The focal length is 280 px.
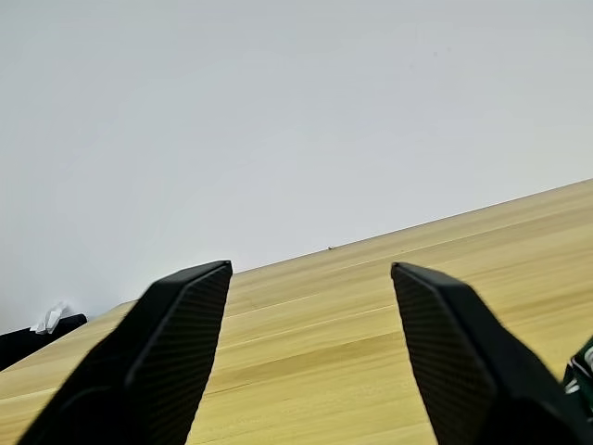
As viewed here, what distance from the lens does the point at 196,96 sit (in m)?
0.659

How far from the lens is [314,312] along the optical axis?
408mm

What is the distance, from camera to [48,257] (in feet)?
2.474

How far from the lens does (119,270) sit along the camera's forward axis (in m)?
0.766

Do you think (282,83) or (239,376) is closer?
(239,376)

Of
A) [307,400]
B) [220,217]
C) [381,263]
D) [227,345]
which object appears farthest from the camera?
[220,217]

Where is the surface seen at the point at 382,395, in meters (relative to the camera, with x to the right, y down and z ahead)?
(0.066, 0.125, 0.229)

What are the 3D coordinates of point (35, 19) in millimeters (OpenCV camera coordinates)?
(-591, -494, 599)

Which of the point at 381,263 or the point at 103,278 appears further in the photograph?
the point at 103,278

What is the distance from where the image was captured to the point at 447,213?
0.721 metres

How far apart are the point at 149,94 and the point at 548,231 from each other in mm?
863

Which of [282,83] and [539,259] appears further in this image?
[282,83]

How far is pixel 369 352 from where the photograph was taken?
0.289 metres

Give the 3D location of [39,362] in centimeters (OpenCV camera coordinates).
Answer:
(-46.5, 21.6, 49.2)

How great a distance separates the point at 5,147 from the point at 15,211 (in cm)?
16.0

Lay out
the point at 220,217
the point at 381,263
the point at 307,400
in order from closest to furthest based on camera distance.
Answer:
the point at 307,400 → the point at 381,263 → the point at 220,217

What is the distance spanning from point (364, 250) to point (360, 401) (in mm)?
459

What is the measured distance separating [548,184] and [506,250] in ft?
1.366

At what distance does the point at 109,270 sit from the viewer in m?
0.765

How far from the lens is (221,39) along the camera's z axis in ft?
2.067

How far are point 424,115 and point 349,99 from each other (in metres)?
0.182

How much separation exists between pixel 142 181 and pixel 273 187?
331mm

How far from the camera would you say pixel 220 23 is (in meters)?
0.619
